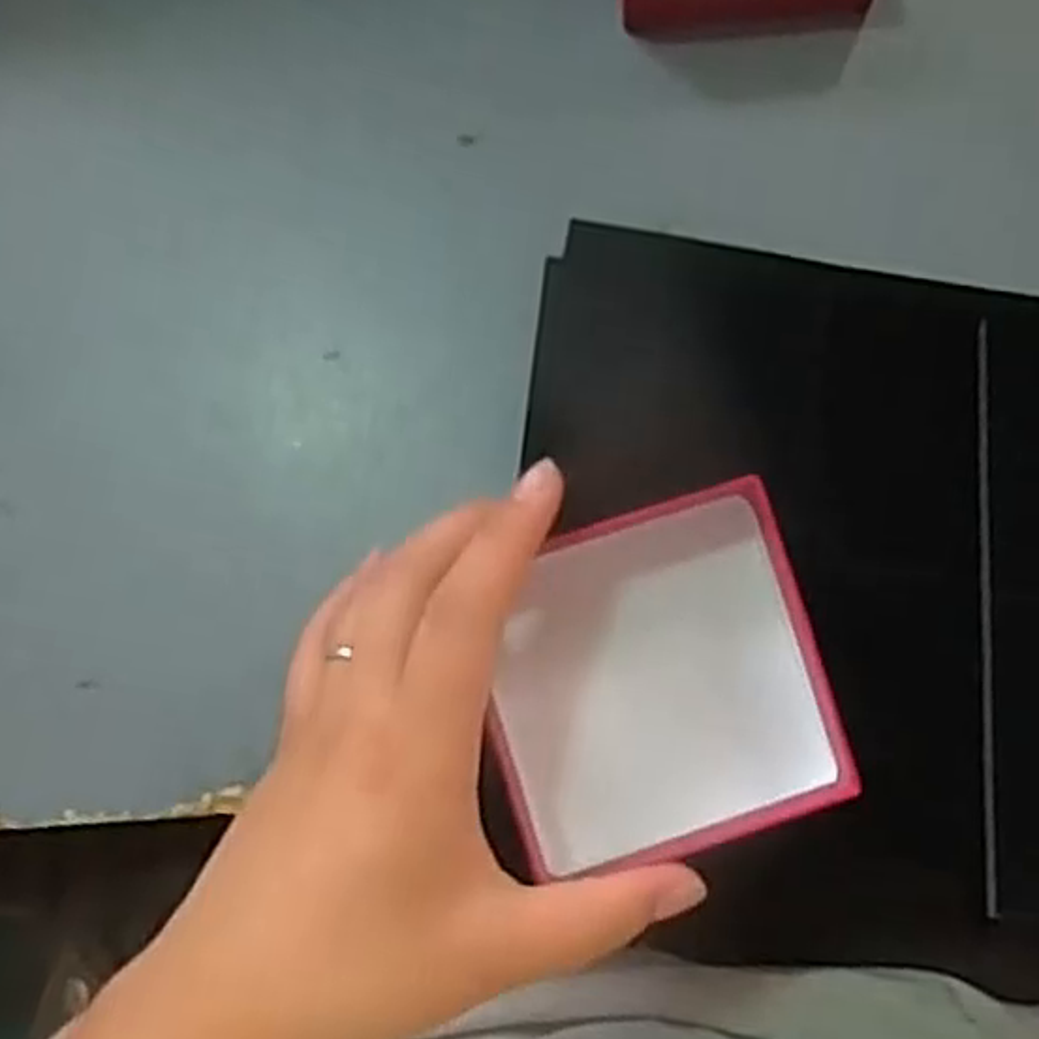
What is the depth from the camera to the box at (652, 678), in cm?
32.6
